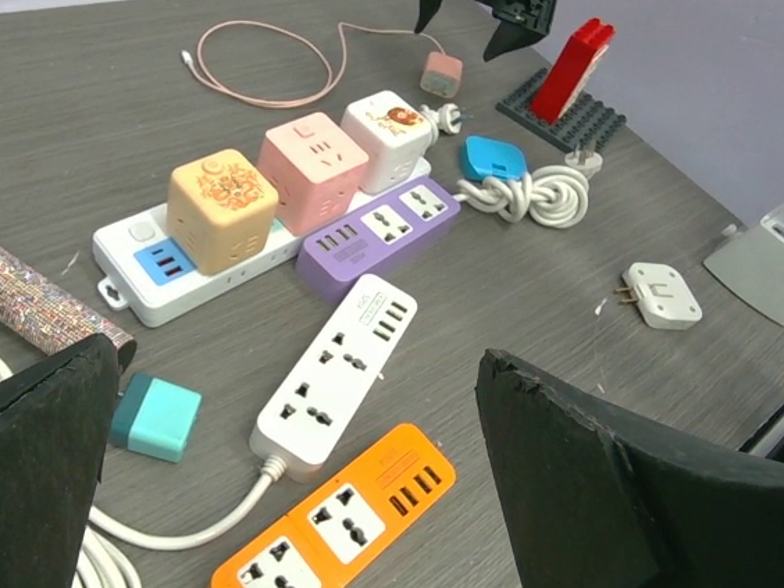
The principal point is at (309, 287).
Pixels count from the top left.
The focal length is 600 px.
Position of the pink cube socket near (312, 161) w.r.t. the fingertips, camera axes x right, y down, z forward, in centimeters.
(0.4, -10.8, 27.8)
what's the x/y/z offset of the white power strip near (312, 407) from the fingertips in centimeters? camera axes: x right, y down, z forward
(0.4, 5.7, 22.7)
